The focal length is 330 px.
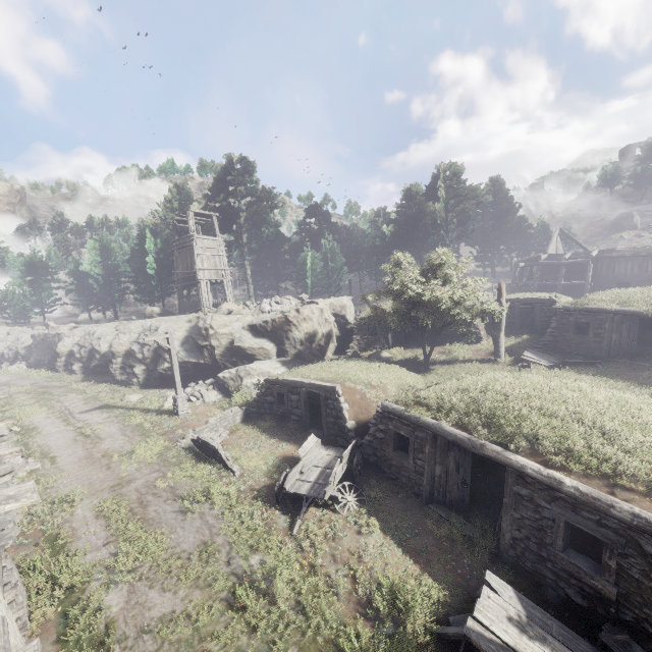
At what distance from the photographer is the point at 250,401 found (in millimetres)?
19500

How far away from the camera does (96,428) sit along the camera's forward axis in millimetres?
16984

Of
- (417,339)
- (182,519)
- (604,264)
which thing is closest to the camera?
(182,519)

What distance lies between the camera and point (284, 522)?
10.3m

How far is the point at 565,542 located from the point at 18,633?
11.3 meters

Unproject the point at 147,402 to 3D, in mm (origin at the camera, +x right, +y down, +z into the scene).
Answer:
(-11106, 4778, 20250)

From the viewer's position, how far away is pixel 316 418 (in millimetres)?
16906

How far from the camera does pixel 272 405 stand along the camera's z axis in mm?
17516

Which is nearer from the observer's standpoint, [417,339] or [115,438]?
[115,438]

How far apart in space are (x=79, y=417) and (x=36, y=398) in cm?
685

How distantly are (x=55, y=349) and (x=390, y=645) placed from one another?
127 feet

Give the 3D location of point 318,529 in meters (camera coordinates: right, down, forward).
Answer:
(-0.23, 6.25, 10.02)

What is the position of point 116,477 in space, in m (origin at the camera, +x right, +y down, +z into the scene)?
(-8.22, 5.94, 12.80)

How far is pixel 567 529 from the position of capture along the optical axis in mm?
7547

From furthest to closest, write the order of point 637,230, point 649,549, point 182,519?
point 637,230
point 182,519
point 649,549

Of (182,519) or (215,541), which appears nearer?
(215,541)

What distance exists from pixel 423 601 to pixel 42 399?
25920 millimetres

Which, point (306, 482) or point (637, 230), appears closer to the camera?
point (306, 482)

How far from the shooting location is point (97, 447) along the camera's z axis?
15086 millimetres

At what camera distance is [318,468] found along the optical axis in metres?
11.9

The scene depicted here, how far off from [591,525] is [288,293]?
66.1m

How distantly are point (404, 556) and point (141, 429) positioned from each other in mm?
14140

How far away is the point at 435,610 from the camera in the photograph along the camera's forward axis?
24.8ft
